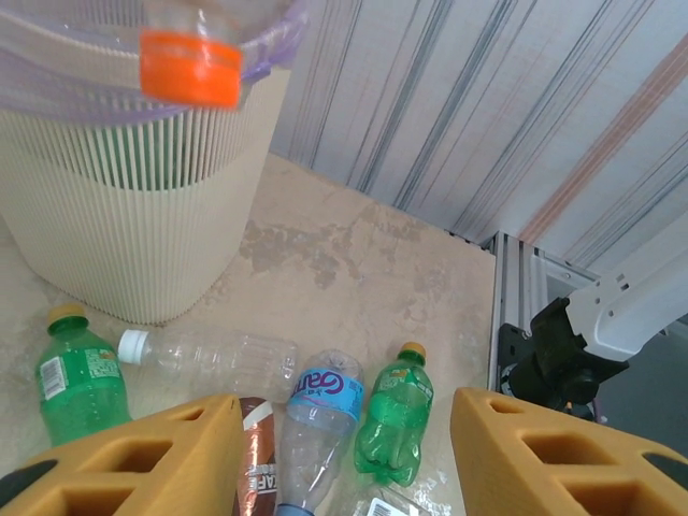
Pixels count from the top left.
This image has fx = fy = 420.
pixel (230,405) range from camera: 9cm.
direct distance pixel (144,140)–pixel (332,269): 34cm.
depth to pixel (434,55): 60cm.
pixel (46,94) camera distance: 24cm.
